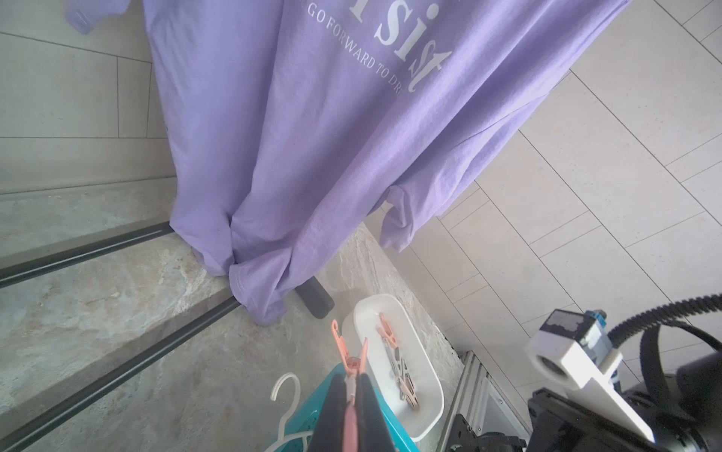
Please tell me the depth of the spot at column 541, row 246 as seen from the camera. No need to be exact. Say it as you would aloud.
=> Sixty-one centimetres
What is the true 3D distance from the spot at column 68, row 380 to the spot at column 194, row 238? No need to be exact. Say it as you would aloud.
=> Twenty centimetres
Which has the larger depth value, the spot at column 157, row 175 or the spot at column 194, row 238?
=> The spot at column 157, row 175
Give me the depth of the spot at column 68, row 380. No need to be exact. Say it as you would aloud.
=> Twenty-eight centimetres
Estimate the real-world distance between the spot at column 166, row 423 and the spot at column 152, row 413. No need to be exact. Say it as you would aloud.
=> Two centimetres
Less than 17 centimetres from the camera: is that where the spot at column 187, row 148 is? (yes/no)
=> No
